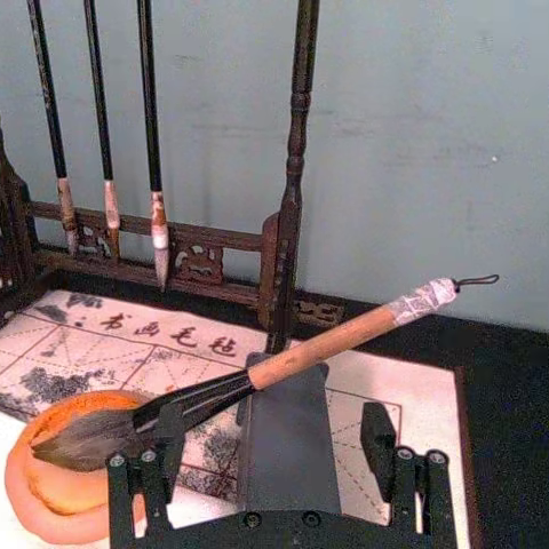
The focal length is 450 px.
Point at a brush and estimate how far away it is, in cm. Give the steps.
Position in the image: (96, 435)
Edge pixels: (45, 460), (441, 307)
Span in pixels = sqrt((441 - 45)^2 + (460 - 307)^2) = 425 px
True span: about 23.7 cm
Distance = focal length * true span / span in pixels = 450 * 23.7 / 425 = 25.1 cm
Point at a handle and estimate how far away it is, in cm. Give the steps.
Position in the image: (436, 294)
Edge pixels: (251, 382), (454, 286)
Span in pixels = sqrt((454 - 251)^2 + (382 - 286)^2) = 225 px
True span: about 11.5 cm
Distance = focal length * true span / span in pixels = 450 * 11.5 / 225 = 23.0 cm
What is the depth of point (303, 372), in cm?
27.1
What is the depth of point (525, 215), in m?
0.39
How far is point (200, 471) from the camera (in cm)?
27.7
